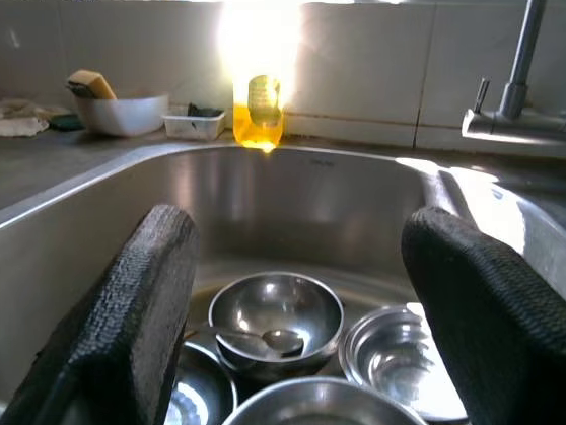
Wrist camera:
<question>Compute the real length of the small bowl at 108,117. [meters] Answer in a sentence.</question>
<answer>The span of the small bowl at 108,117 along its longest direction is 0.116 m.</answer>
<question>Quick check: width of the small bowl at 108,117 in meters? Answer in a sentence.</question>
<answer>A grasp on the small bowl at 108,117 requires a jaw opening of about 0.052 m.</answer>
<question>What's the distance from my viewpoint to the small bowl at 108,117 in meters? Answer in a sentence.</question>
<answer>The distance between the camera and the small bowl at 108,117 comes out to 0.565 m.</answer>
